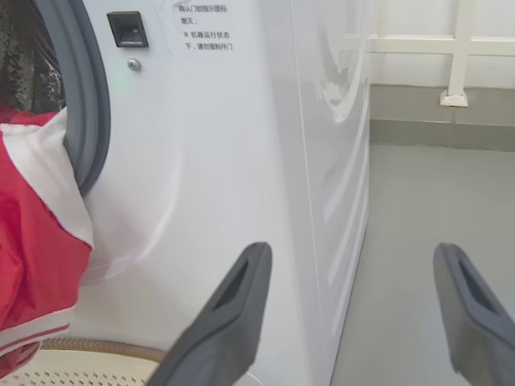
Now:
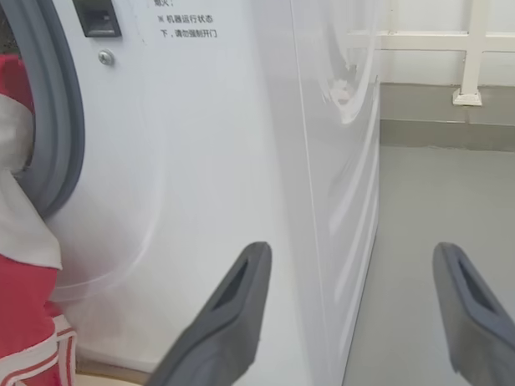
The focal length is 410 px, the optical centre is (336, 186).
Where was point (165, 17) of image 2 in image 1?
[190, 33]
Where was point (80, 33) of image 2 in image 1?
[112, 43]
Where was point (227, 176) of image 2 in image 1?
[238, 168]
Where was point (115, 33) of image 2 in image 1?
[143, 44]
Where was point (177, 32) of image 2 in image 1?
[199, 45]
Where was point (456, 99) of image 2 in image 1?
[443, 100]
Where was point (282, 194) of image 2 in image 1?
[285, 183]
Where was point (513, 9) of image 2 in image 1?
[498, 15]
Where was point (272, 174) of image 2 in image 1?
[277, 165]
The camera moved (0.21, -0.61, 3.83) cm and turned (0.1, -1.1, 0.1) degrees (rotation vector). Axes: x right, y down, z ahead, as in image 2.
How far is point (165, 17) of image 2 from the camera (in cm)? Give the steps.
Match in image 1: (190, 33)
Lens distortion: small
With the camera's turn undone = (190, 33) rotated by (-0.1, 1.1, -0.1) degrees = (199, 35)
Shift in x = 199 - 165 = 34 px
Pixels from centre = 199 - 336 = -137 px
Depth = (focal length × move right - pixels from centre × move ahead) / shift = (410 × 0.21 - (-137) × 3.83) / 34 = (86.1 - (-524.71)) / 34 = 610.81 / 34 = 18.0 cm
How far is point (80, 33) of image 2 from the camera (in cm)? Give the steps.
Match in image 1: (112, 43)
Lens distortion: small
With the camera's turn undone = (112, 43) rotated by (-0.1, 1.1, -0.1) degrees = (122, 46)
Shift in x = 122 - 80 = 42 px
Pixels from centre = 122 - 336 = -214 px
Depth = (focal length × move right - pixels from centre × move ahead) / shift = (410 × 0.21 - (-214) × 3.83) / 42 = (86.1 - (-819.62)) / 42 = 905.72 / 42 = 21.6 cm
